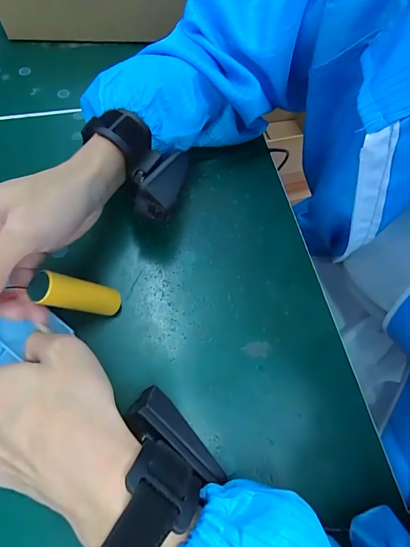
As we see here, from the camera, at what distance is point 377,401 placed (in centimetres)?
39.5

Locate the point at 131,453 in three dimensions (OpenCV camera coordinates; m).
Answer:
(-0.038, 0.086, 0.191)

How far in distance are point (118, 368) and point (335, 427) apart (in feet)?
0.539

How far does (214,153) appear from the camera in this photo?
0.351 metres

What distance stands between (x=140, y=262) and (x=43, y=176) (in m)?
0.117

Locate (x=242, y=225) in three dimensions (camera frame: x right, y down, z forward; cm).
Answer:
(3.2, -4.8, 33.6)

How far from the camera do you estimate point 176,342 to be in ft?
0.978

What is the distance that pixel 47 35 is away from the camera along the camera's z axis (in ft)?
1.269

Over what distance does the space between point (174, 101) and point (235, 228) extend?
0.126 m

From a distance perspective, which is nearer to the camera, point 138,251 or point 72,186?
point 72,186

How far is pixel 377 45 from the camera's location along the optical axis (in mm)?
223

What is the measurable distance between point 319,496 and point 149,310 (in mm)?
168

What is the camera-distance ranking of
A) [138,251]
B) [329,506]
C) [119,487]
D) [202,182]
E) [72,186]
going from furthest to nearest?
[202,182] → [138,251] → [329,506] → [72,186] → [119,487]

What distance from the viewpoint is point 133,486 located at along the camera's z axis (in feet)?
0.592

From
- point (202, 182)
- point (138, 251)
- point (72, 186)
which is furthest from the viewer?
point (202, 182)

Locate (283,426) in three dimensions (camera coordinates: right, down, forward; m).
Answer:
(0.054, 0.108, 0.292)

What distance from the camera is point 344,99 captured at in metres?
0.275

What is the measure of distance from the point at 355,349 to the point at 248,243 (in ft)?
0.538

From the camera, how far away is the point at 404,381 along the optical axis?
381 mm

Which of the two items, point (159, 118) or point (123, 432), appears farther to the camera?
point (159, 118)

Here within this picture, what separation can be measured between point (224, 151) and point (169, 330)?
0.606ft

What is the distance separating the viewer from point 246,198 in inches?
13.62
